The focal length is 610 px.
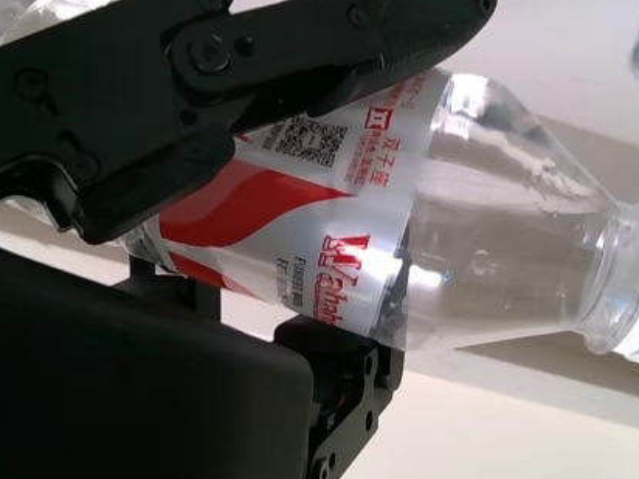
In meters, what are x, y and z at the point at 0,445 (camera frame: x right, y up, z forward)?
(-0.029, -0.019, 0.054)

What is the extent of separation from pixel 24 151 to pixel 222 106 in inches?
1.05

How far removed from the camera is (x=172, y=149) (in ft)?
0.260

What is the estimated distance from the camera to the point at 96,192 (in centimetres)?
7.5

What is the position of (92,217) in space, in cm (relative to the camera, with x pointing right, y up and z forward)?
(-2.9, 0.3, 7.5)

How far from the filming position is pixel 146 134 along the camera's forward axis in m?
0.077

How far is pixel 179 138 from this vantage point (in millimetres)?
79

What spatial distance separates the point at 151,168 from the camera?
0.257 feet

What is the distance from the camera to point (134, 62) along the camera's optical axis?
7.7 centimetres

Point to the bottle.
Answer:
(507, 255)

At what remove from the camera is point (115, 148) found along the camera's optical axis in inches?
2.94

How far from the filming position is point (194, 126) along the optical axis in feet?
0.264
